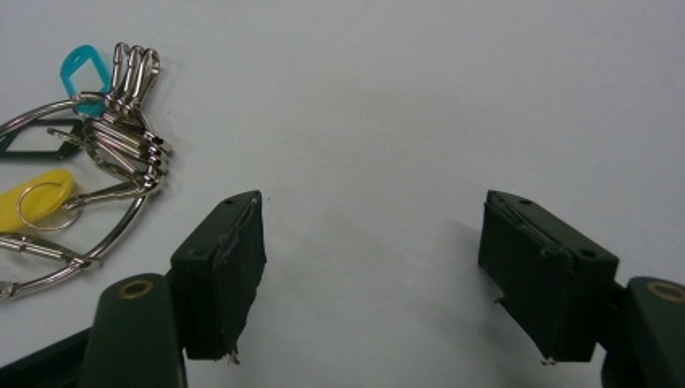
Prompt: which one is more distant pixel <104, 164> or pixel <537, 322>
(A) pixel <104, 164>
(B) pixel <537, 322>
Response: (A)

Prompt: Find which of pixel <419, 358> and pixel <120, 251> lies farther from the camera.
(A) pixel <120, 251>
(B) pixel <419, 358>
Response: (A)

Prompt: How far does pixel <118, 112> lie from the point of view of this shot?
(A) 147 millimeters
(B) 89 millimeters
Response: (A)

Prompt: Give me the range from the camera to pixel <508, 367>.
(A) 44 millimeters
(B) 206 millimeters
(C) 21 millimeters
(D) 96 millimeters
Response: (D)

Prompt: What depth does the camera see pixel <588, 298> at?
(A) 239 millimeters
(B) 64 millimeters
(C) 33 millimeters
(D) 123 millimeters
Response: (B)

Prompt: What's the distance between pixel <588, 298> and pixel <419, 358>?
(A) 50 millimeters
(B) 34 millimeters
Response: (A)

